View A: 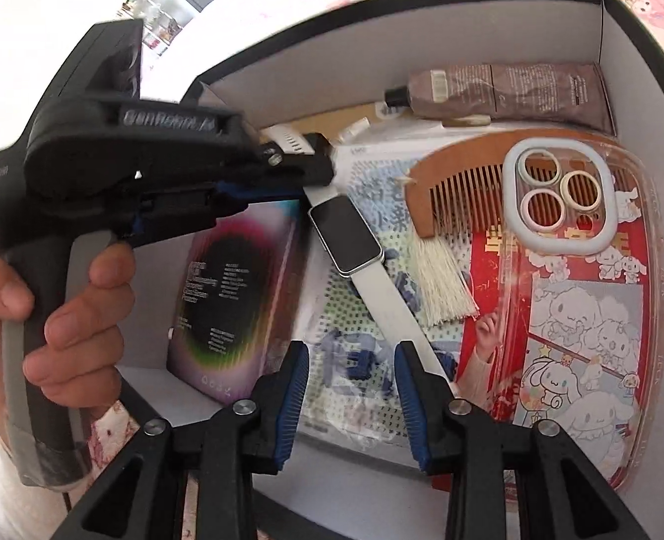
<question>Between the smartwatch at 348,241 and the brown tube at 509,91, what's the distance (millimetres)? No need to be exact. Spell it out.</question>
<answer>one hundred twenty-five millimetres</answer>
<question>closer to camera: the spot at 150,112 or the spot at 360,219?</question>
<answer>the spot at 150,112</answer>
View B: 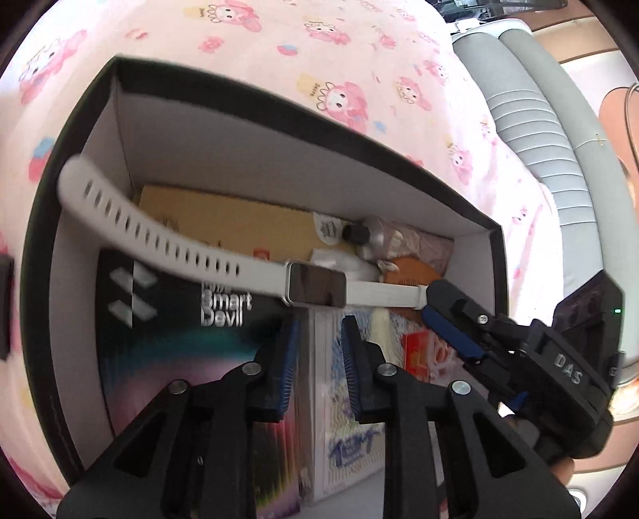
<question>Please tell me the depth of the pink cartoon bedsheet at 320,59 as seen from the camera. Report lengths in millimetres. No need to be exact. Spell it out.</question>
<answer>two hundred twenty-three millimetres</answer>
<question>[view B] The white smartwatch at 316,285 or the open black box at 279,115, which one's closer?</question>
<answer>the open black box</answer>
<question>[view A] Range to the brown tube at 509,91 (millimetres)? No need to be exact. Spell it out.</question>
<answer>one hundred twenty-six millimetres</answer>
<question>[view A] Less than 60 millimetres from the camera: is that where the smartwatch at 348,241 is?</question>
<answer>no</answer>
